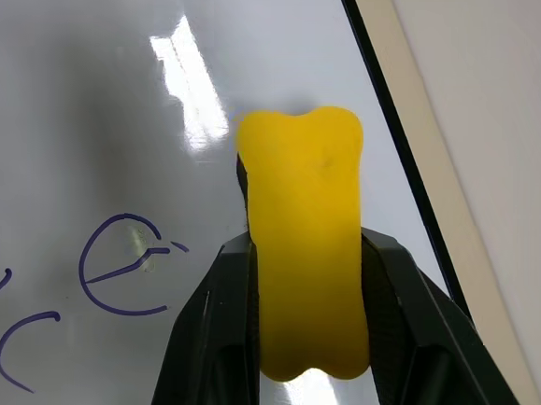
Input: What's the span of the yellow eraser at (305, 240) along its longest direction?
A: 4.0 cm
B: 14.5 cm
C: 6.2 cm
D: 9.5 cm
Output: C
Input: Is the yellow eraser at (305, 240)'s width bigger than 6 cm?
A: Yes
B: No
Output: B
Input: What's the camera's distance to the yellow eraser at (305, 240)?
A: 8.8 cm
B: 1.0 cm
C: 4.2 cm
D: 2.0 cm
Output: A
